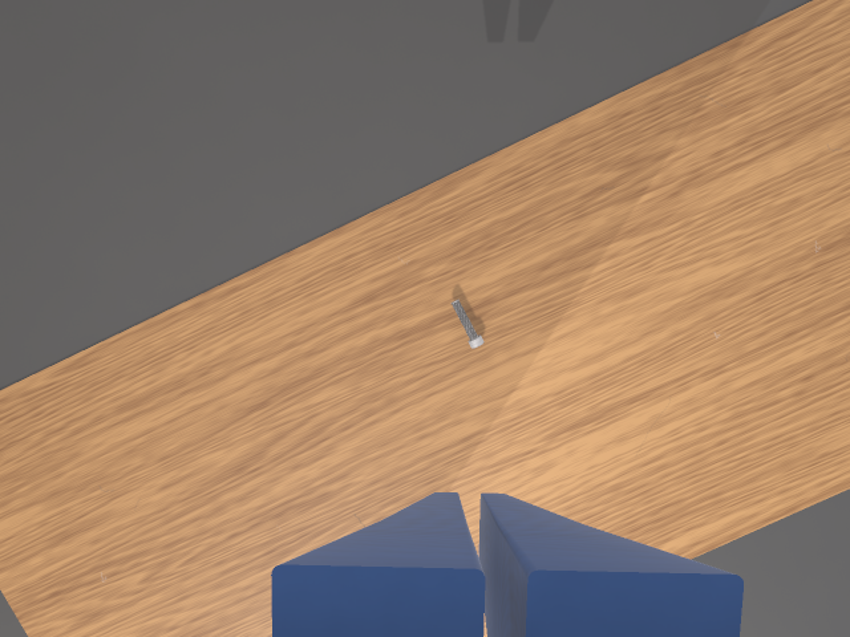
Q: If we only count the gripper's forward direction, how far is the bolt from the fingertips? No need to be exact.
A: 10 centimetres
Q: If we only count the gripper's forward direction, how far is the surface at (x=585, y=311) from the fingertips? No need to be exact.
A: 10 centimetres
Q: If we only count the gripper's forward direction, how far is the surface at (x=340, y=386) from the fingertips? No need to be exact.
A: 10 centimetres
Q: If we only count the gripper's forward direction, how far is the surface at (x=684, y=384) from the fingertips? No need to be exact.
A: 10 centimetres
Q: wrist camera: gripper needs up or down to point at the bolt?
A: Up
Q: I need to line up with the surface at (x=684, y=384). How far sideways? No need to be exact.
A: Right 10 centimetres
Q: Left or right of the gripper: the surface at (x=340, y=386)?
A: Left
